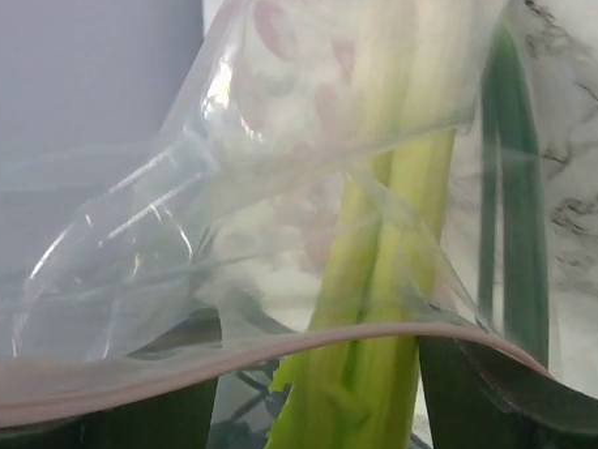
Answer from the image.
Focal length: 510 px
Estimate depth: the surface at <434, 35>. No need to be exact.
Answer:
It's about 25 cm away.
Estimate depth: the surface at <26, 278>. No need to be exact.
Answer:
It's about 45 cm away.
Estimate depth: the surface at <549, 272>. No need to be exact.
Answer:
It's about 25 cm away.
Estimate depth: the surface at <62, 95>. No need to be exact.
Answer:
It's about 52 cm away.
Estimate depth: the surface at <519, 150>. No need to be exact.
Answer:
It's about 26 cm away.
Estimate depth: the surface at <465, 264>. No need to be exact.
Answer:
It's about 29 cm away.
